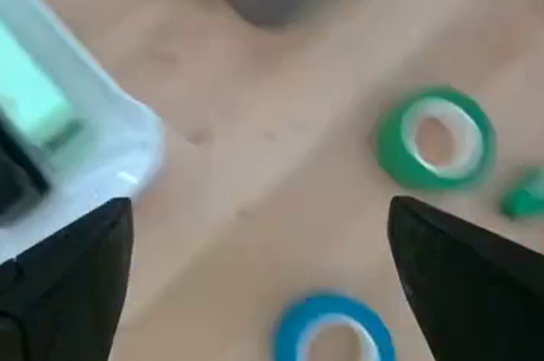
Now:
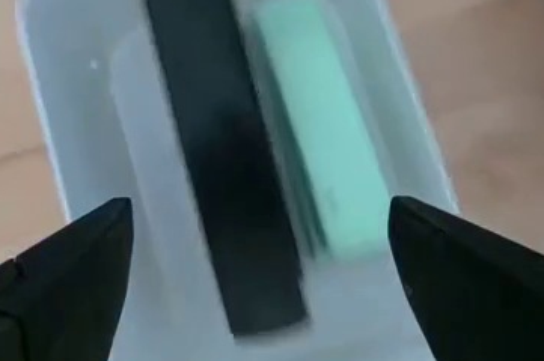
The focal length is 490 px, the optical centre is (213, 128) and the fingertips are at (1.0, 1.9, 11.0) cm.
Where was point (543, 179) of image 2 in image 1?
[198, 44]
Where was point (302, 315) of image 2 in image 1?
[25, 190]
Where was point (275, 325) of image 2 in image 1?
[2, 208]
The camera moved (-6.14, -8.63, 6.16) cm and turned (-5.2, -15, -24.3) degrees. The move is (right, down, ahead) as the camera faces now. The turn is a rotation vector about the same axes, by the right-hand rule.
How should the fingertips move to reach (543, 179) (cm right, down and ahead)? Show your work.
In image 1: (198, 44)
Lens distortion: small
Corrected for the turn = (198, 44) rotated by (5.2, 15, 24.3) degrees = (374, 24)
Shift in x = 374 - 543 = -169 px
Pixels from centre = 374 - 213 = 161 px
Depth = (focal length · move right - pixels from centre · move ahead) / shift = (490 · (-6.14) - 161 · 6.16) / (-169) = (-3008.6 - 991.76) / (-169) = -4000.36 / (-169) = 23.7 cm
Right of the camera ≈ 16.2 cm
Down from the camera ≈ 2.5 cm
Offset = (right, down, depth) - fingertips = (16.2, 2.5, 23.7) - (1.0, 1.9, 11.0) = (15.2, 0.6, 12.7) cm
Between the fingers? no
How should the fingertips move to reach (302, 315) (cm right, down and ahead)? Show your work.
In image 1: (25, 190)
Lens distortion: small
Corrected for the turn = (25, 190) rotated by (5.2, 15, 24.3) degrees = (159, 92)
Shift in y = 92 - 315 = -223 px
Pixels from centre = 92 - 128 = -36 px
Depth = (focal length · move down - pixels from centre · move ahead) / shift = (490 · (-8.63) - (-36) · 6.16) / (-223) = (-4228.7 - (-221.76)) / (-223) = -4006.94 / (-223) = 18.0 cm
Right of the camera = (x - centre x) · depth / focal length = (302 - 213) · 18.0 / 490 = 3.3 cm
Down from the camera = (y - centre y) · depth / focal length = (315 - 128) · 18.0 / 490 = 6.9 cm
Offset = (right, down, depth) - fingertips = (3.3, 6.9, 18.0) - (1.0, 1.9, 11.0) = (2.3, 5.0, 7.0) cm
Between the fingers? no
